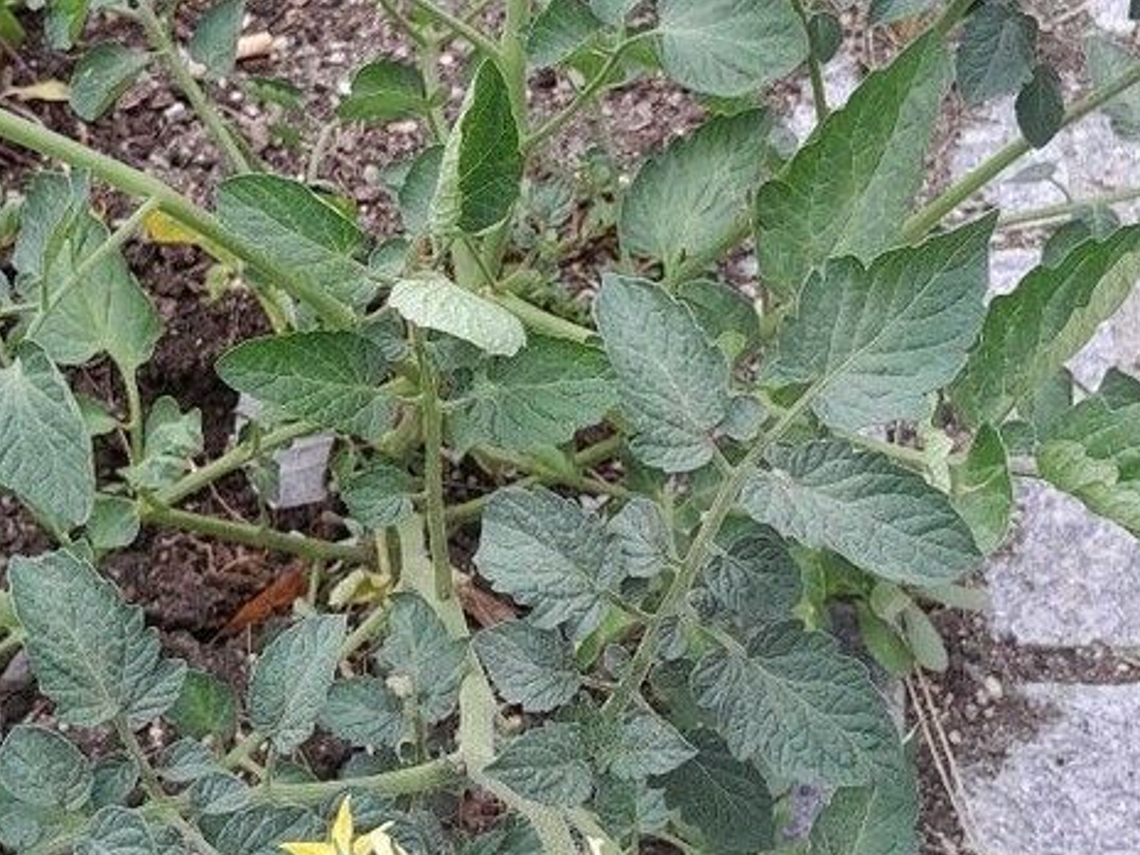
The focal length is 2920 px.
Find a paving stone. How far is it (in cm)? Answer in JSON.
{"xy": [1111, 780], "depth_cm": 105.4}
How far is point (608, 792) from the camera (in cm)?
78.4
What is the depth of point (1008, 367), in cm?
80.4
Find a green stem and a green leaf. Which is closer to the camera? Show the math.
Green stem: pixel (1025, 148), depth ≈ 92.2 cm
Green leaf: pixel (853, 173), depth ≈ 80.1 cm
Depths: 80.1 < 92.2
Closer: green leaf
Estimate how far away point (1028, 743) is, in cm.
106.7
